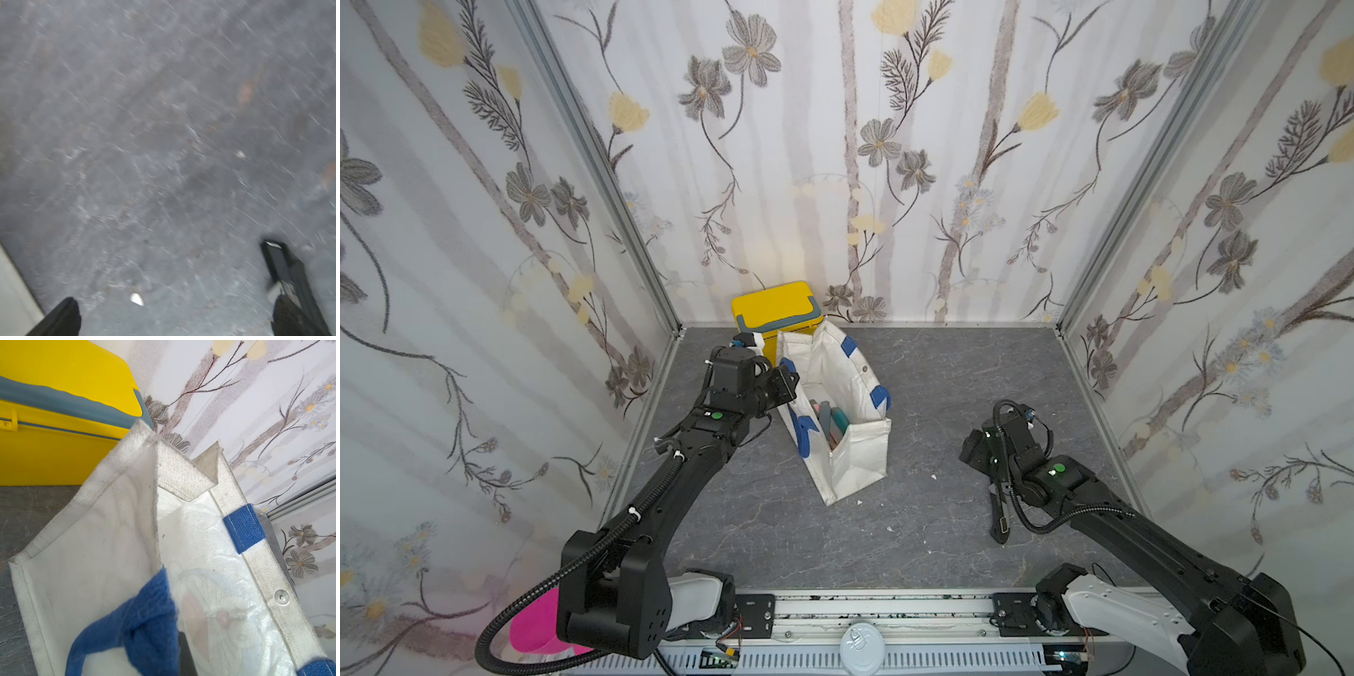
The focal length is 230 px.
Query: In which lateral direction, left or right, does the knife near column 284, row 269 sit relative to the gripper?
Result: right
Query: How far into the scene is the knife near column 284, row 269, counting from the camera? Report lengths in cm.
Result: 17.9 centimetres
